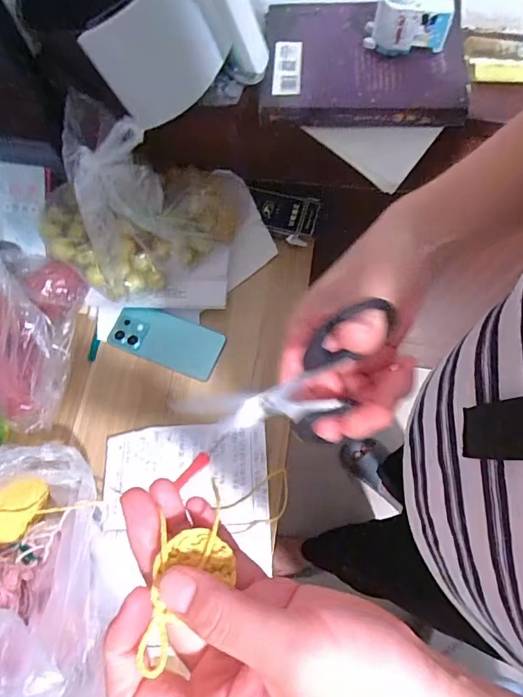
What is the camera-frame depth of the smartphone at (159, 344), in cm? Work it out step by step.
Edge pixels: (116, 320), (217, 361)
Real span across the line of sight ≈ 15.9 cm
Span in pixels = sqrt((217 - 116)^2 + (361 - 320)^2) = 109 px
Focal length ≈ 440 px
Distance = focal length * real span / span in pixels = 440 * 15.9 / 109 = 64.2 cm
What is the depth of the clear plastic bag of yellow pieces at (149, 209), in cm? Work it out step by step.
Edge pixels: (64, 124), (232, 238)
Real span across the line of sight ≈ 25.5 cm
Span in pixels = sqrt((232 - 64)^2 + (238 - 124)^2) = 203 px
Distance = focal length * real span / span in pixels = 440 * 25.5 / 203 = 55.3 cm
